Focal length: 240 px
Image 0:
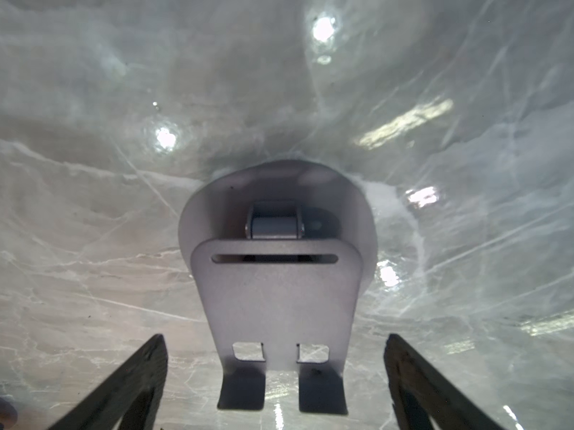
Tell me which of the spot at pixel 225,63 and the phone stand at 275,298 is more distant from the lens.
The phone stand at 275,298.

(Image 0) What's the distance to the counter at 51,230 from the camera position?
4.1 in.

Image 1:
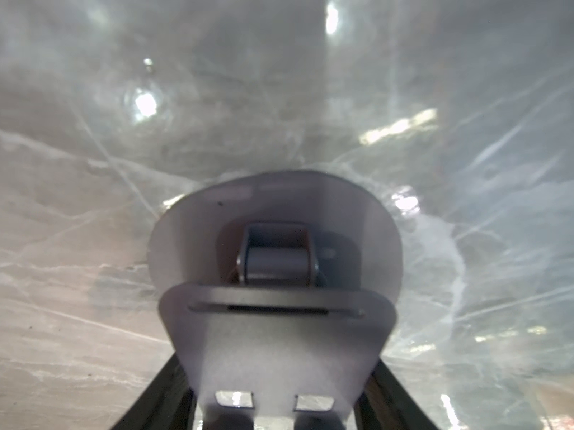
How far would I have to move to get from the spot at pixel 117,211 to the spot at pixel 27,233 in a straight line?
1.3 in.

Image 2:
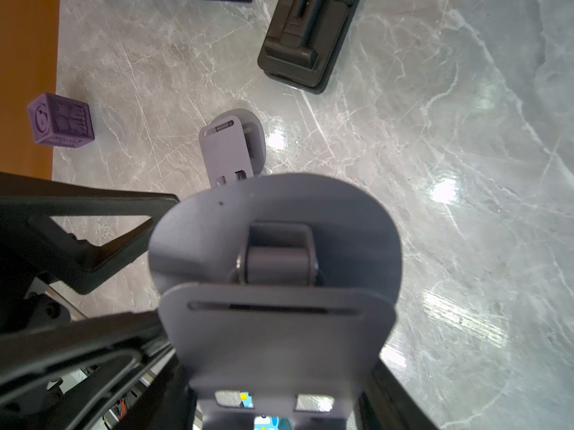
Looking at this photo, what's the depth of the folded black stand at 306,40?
8.4 in.

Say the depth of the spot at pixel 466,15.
7.7 in.

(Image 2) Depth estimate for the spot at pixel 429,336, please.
9.3 in.

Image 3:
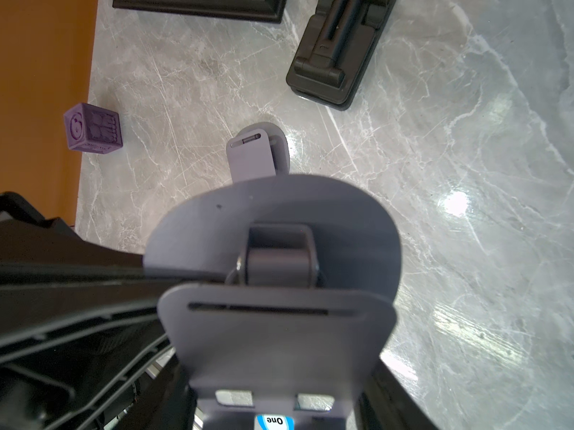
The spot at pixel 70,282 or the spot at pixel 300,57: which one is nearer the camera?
The spot at pixel 70,282.

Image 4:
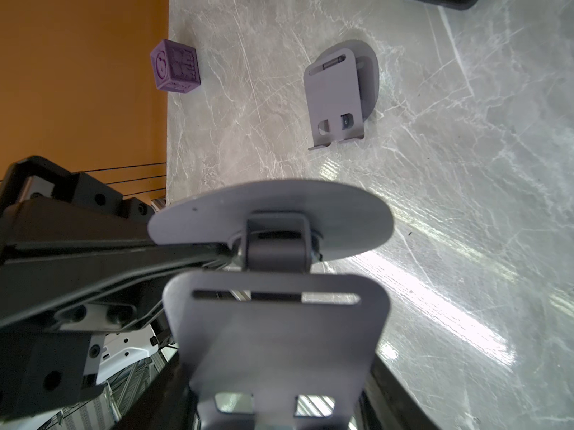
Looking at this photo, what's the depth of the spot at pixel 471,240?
8.8 in.

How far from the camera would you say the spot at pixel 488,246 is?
8.6 in.

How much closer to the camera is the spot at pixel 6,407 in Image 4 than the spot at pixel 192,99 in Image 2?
8.7 in.

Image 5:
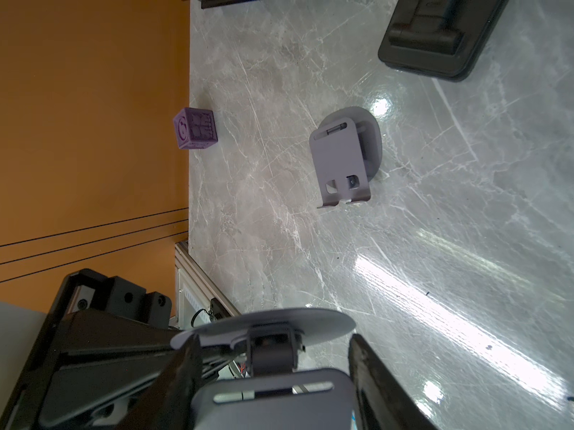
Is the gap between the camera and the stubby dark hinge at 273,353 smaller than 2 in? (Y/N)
N.

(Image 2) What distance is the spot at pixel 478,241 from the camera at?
8.4 in.

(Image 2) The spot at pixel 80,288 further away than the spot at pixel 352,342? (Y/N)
Y.

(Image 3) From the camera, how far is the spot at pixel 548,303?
8.3 in.

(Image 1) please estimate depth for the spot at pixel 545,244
3.1 in.

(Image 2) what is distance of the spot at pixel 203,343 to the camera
2.8 in.

